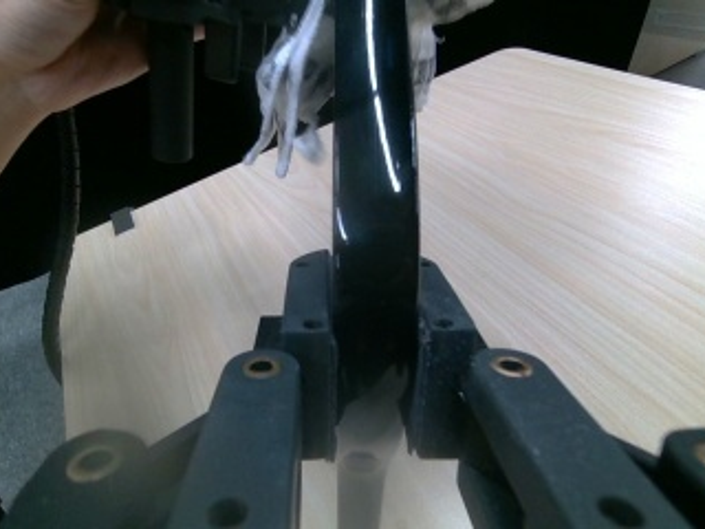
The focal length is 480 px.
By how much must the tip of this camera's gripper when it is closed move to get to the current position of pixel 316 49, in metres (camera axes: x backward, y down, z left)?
(-0.081, -0.094, 0.016)

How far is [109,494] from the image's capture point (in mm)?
50

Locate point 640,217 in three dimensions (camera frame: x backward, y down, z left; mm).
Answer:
(-351, -34, -202)

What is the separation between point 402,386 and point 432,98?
1.725 feet

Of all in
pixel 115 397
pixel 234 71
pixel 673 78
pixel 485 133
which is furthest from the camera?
pixel 673 78

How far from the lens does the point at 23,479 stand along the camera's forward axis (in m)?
1.056

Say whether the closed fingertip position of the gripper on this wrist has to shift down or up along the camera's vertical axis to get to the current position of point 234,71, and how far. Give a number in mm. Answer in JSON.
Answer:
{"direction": "up", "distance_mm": 101}

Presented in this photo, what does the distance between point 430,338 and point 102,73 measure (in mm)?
245

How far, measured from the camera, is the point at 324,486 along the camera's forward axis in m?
0.244

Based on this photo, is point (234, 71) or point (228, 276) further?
point (228, 276)

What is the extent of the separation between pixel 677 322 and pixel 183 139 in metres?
0.300

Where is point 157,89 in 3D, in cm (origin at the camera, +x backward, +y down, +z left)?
(-24.9, -9.4, 10.5)

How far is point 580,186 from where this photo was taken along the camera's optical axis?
390 mm

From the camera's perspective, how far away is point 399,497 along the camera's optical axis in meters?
0.234

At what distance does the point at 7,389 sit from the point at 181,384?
51.80 inches

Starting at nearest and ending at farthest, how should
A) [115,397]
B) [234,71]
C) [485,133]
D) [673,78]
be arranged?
1. [234,71]
2. [115,397]
3. [485,133]
4. [673,78]

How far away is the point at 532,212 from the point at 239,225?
0.820 feet

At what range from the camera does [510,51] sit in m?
0.621

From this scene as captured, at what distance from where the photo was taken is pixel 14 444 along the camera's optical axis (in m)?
1.132

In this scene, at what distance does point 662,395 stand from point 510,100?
0.360 metres

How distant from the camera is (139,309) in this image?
0.375m

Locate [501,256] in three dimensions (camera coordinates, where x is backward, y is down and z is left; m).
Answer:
(-0.347, -0.006, -0.104)

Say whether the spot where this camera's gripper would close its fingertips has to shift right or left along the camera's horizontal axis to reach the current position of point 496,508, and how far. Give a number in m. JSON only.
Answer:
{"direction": "right", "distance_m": 0.020}

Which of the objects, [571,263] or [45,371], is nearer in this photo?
[571,263]

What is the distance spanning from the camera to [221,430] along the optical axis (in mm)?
57

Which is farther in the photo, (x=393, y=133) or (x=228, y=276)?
(x=228, y=276)

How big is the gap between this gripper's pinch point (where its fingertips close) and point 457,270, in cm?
24.3
